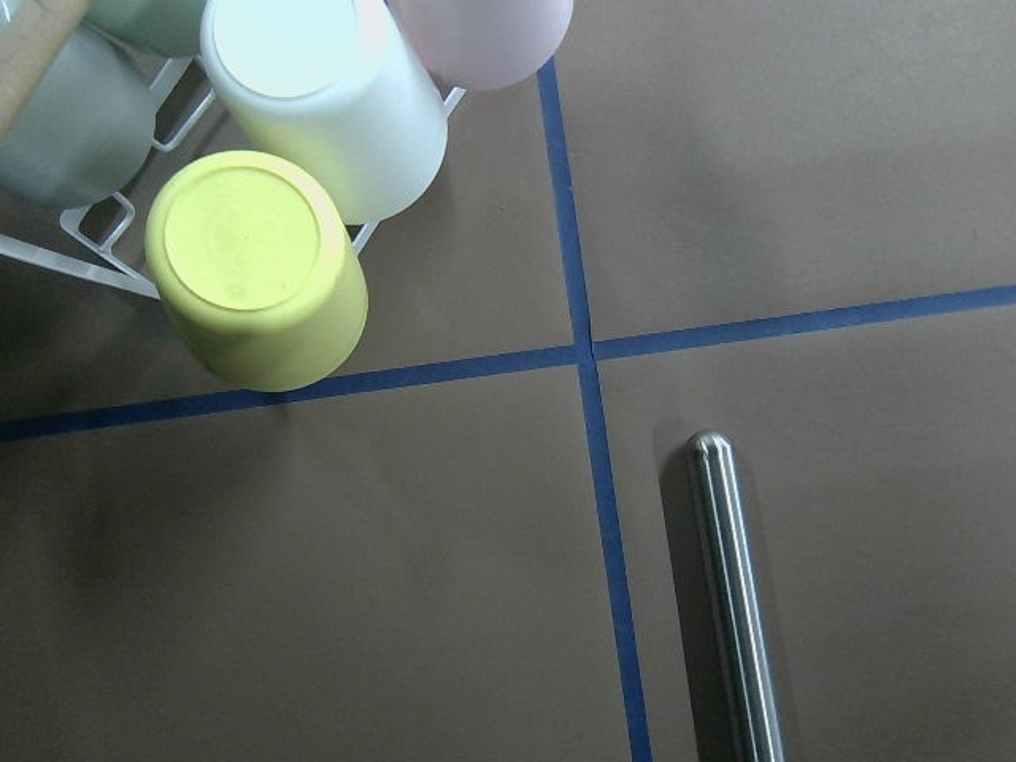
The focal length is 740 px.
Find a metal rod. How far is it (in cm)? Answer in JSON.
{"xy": [710, 451], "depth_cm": 35.3}
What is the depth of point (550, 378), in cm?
37.2
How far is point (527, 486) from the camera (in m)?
0.37
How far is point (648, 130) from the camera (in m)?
0.38
